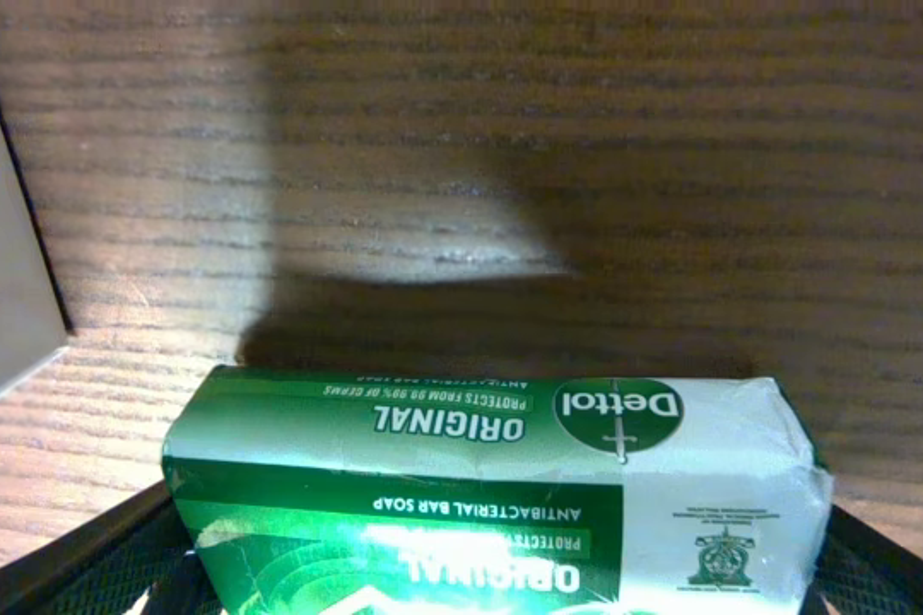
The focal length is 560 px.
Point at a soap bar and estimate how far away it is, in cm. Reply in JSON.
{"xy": [491, 479], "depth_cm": 6.7}
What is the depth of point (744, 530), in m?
0.067
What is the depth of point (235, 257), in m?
0.087
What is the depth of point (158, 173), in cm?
8.2
